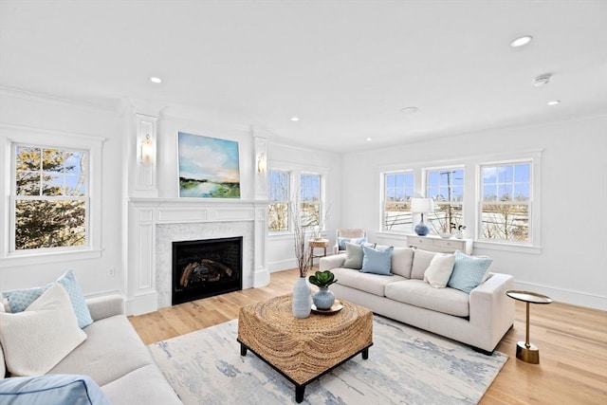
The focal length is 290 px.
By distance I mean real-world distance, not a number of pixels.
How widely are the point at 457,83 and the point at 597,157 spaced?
2.64 meters

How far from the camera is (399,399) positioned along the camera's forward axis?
2.08 m

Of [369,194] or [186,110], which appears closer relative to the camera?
[186,110]

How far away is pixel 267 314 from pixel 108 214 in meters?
2.83

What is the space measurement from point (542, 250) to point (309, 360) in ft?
13.8

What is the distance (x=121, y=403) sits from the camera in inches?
53.9

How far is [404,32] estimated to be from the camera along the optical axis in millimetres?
2096

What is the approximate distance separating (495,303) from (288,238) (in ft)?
13.0

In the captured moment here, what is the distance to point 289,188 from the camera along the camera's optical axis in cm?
609

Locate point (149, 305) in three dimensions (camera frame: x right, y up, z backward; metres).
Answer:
(-1.97, -1.32, -3.69)

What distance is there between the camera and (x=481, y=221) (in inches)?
197

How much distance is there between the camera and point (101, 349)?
72.6 inches

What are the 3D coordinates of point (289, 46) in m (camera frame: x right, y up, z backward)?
(-0.11, 1.24, -2.29)

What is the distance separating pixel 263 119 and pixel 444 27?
2711 mm

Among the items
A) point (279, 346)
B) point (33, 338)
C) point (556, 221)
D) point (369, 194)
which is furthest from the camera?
point (369, 194)

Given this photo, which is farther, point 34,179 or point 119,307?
point 34,179

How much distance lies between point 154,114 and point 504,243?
18.3 ft

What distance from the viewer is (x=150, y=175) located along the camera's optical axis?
370 cm

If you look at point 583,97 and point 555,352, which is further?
point 583,97

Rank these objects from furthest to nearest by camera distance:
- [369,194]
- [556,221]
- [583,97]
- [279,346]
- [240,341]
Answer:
[369,194] → [556,221] → [583,97] → [240,341] → [279,346]

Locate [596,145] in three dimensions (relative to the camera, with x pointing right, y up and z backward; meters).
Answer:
(3.96, 0.77, -3.90)

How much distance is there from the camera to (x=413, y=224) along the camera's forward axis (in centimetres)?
586

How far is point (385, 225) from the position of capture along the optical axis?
20.8 ft
